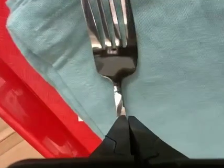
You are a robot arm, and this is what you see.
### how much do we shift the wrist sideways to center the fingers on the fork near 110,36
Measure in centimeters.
Left: 1.2 centimeters.

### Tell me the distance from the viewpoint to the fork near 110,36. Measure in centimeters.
10.2 centimeters.

